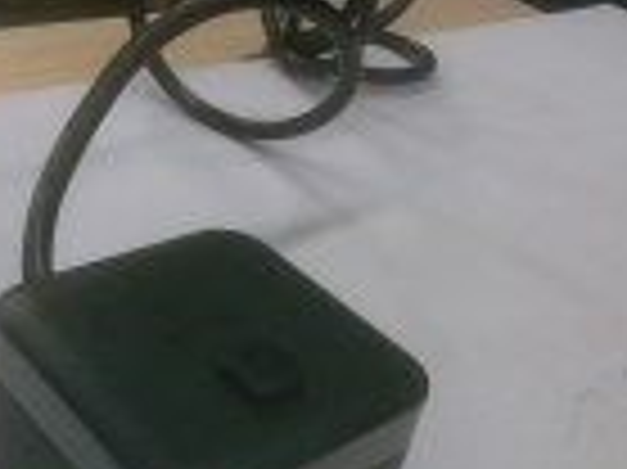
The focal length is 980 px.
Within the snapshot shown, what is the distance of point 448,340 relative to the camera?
282 mm

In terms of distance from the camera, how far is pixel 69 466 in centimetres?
15.1

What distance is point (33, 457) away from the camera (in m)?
0.16

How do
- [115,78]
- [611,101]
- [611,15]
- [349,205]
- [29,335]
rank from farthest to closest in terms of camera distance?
1. [611,15]
2. [611,101]
3. [349,205]
4. [115,78]
5. [29,335]

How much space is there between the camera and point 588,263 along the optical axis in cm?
33.7

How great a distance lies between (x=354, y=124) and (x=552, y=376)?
0.15 m

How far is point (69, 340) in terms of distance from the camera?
0.16m

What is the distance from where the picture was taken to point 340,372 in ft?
0.55

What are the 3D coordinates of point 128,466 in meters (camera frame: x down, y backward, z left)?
(0.034, -0.139, 0.027)

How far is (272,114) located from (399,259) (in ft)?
0.33

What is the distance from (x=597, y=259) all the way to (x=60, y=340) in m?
0.23

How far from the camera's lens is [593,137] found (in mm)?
432

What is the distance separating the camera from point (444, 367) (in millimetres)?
271

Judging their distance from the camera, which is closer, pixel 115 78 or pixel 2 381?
pixel 2 381

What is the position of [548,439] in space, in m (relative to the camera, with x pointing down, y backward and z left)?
(0.053, -0.255, -0.060)

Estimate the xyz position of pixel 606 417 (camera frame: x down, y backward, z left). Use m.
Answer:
(0.050, -0.269, -0.079)

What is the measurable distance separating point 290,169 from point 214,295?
17.5 centimetres

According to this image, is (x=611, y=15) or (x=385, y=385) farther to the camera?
(x=611, y=15)

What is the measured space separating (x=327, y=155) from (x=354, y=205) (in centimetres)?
3.5

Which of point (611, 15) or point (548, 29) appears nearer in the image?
point (548, 29)

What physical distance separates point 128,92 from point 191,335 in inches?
8.81

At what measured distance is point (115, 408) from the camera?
146 mm

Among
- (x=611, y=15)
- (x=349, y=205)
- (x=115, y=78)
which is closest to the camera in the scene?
(x=115, y=78)
